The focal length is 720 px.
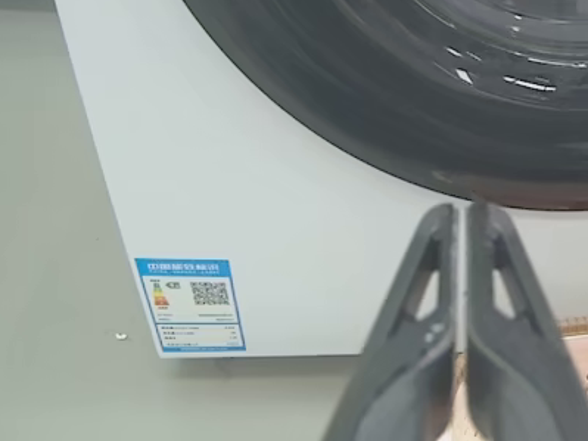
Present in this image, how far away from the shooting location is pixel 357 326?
0.604 metres

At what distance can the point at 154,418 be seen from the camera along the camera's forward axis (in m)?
0.631

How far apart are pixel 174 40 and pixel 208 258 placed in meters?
0.181

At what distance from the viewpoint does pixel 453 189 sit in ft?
1.462

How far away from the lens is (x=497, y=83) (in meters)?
0.416

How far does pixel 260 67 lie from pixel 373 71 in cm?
6.5

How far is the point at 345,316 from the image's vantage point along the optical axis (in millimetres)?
597

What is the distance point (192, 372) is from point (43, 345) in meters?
0.137

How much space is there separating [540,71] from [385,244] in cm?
18.4

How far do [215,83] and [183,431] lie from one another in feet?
0.995

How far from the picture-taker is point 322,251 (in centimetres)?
55.0

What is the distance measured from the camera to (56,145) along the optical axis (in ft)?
3.090

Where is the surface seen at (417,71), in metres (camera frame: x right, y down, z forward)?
(0.073, -0.089, 0.417)

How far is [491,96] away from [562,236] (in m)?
0.155

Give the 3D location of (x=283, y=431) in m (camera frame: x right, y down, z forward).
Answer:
(-0.006, 0.176, 0.613)

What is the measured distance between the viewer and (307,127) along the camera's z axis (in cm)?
45.4

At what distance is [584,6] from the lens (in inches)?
16.17

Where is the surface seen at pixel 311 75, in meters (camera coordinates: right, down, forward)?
(0.011, -0.084, 0.421)
